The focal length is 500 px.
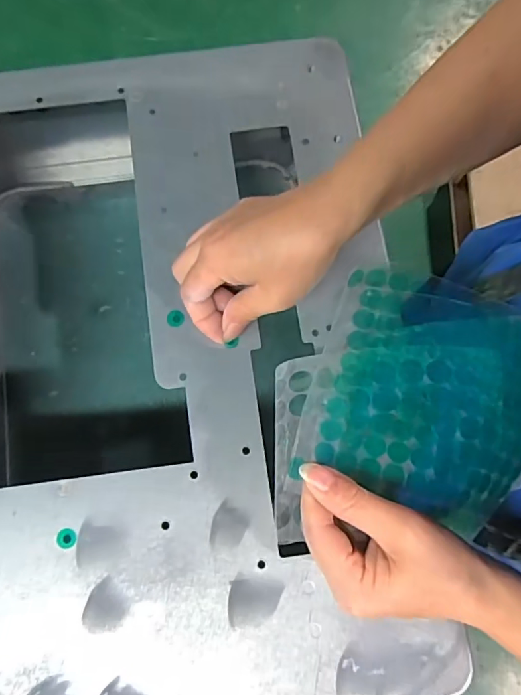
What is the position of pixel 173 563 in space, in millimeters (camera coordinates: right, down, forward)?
(-53, 131, 290)

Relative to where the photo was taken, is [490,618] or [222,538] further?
[222,538]

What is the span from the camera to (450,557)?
234 millimetres

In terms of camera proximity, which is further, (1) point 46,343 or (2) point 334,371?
(1) point 46,343

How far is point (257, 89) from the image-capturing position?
0.389 metres

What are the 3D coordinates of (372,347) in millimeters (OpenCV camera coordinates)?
(65, 2, 303)

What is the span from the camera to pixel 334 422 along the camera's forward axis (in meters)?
0.275

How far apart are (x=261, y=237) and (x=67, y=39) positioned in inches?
59.30

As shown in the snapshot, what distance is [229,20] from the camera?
60.79 inches

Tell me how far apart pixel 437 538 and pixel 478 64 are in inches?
9.03

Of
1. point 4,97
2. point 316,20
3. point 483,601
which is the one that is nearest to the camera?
point 483,601

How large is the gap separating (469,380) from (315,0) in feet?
5.440

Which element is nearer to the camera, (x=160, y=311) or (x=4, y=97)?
(x=160, y=311)

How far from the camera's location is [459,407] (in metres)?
0.289

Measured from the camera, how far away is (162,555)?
29.1cm

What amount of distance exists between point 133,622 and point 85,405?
21.6 cm

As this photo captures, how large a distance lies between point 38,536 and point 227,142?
0.972 feet

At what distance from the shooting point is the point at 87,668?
0.272 meters

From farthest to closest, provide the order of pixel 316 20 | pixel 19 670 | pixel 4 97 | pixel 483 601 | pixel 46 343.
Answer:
pixel 316 20, pixel 46 343, pixel 4 97, pixel 19 670, pixel 483 601

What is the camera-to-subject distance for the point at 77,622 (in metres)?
0.280

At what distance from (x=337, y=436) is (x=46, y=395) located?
0.971ft

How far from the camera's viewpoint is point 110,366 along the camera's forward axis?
45.9cm

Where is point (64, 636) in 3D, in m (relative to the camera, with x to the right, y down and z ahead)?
(-0.116, 0.171, 0.276)
